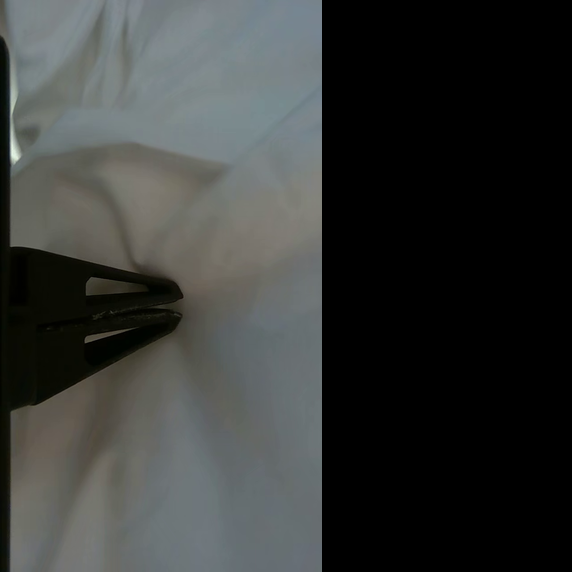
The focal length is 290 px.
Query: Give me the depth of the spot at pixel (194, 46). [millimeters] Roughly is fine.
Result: ~191 mm
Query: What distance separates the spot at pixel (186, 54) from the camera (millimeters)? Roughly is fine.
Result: ~187 mm
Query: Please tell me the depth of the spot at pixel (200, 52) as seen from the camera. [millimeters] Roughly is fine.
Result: ~188 mm
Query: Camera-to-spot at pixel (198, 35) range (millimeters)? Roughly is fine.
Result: ~193 mm
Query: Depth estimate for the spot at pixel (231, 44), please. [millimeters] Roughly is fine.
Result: ~177 mm
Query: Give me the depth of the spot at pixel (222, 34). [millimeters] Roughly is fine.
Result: ~184 mm
